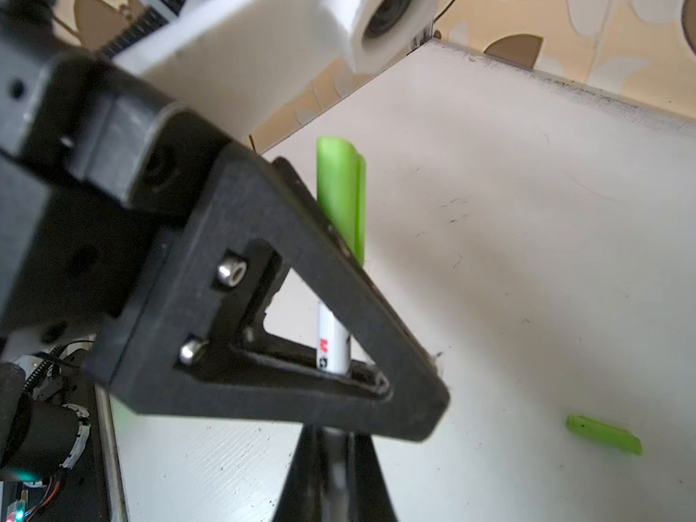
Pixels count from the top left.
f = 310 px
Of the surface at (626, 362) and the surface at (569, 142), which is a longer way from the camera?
The surface at (569, 142).
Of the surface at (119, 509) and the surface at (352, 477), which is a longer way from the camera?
The surface at (119, 509).
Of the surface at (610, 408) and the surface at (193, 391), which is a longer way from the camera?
The surface at (610, 408).
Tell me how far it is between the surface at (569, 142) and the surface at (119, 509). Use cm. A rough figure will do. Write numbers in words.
Sixty-one centimetres.
